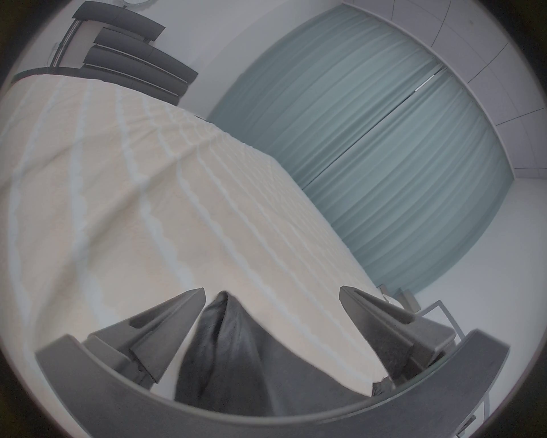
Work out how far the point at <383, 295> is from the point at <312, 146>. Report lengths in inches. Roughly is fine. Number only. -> 58
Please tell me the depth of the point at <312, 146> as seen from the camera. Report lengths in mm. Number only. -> 1261
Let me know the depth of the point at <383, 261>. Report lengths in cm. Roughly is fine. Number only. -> 118
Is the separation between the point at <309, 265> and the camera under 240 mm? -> No.
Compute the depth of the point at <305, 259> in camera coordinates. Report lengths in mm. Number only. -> 341
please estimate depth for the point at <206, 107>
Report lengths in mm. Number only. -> 1594
